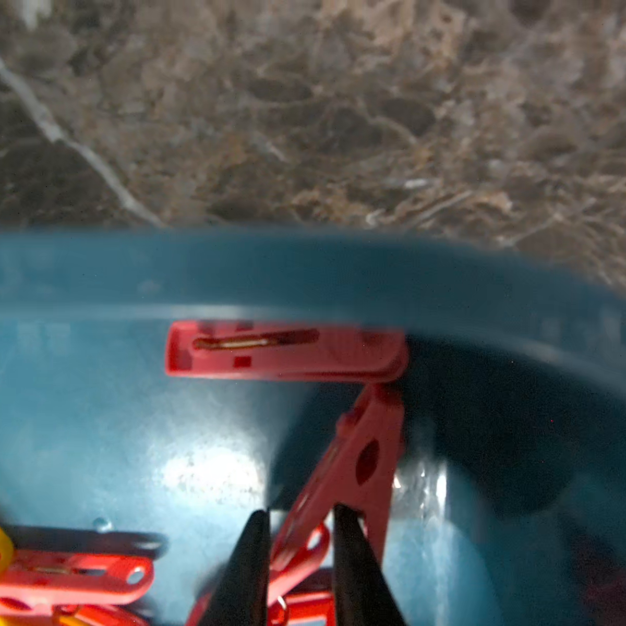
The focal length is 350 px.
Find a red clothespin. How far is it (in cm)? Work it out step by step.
Pixel: (246, 350)
Opposite edges: (286, 380), (287, 324)
Size in the image = √((287 − 286)² + (380 − 324)²) = 56 px
True size ≈ 1.2 cm
Depth = focal length × true size ÷ size in the image = 350 × 1.2 ÷ 56 = 7.5 cm
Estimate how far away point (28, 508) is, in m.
0.113
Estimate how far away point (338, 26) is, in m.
0.076
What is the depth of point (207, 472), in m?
0.103
